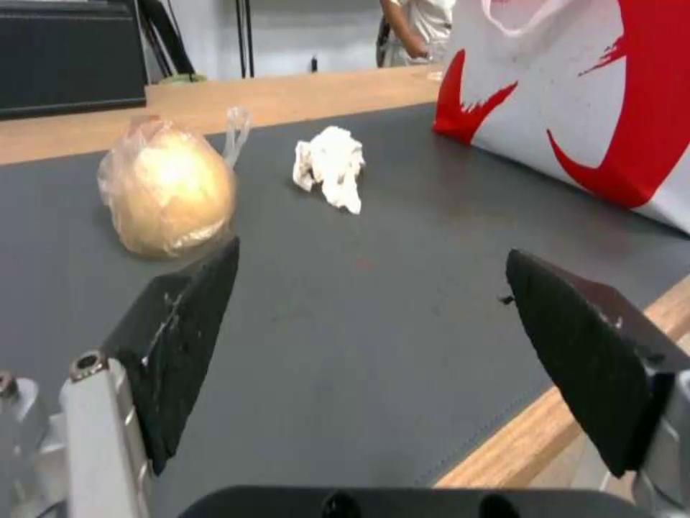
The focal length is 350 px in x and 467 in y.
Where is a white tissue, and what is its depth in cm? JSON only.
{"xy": [329, 160], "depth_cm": 31.0}
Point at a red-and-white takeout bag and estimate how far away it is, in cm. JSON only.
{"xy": [571, 88], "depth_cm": 30.8}
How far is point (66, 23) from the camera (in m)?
0.43
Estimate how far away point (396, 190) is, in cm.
34.5
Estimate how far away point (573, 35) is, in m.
0.29
